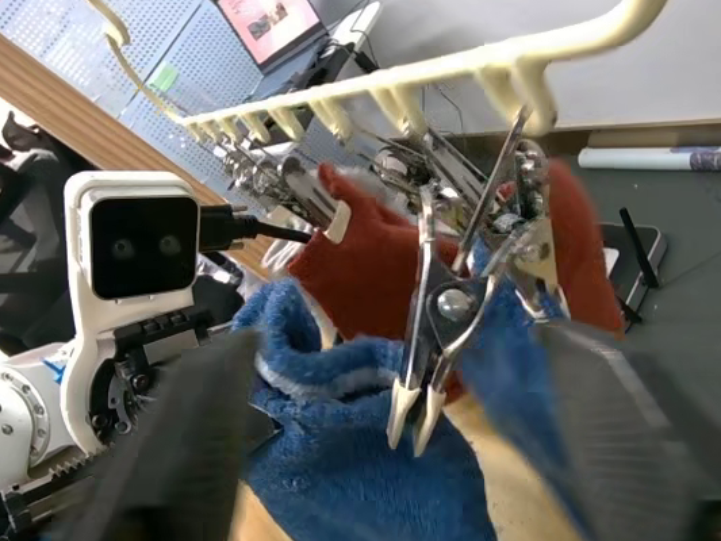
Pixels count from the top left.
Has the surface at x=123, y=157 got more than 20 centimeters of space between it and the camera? yes
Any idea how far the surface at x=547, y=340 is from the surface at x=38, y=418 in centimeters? around 26 centimeters
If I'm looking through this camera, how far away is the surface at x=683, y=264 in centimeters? around 102 centimeters
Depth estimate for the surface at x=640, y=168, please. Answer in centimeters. around 118 centimeters
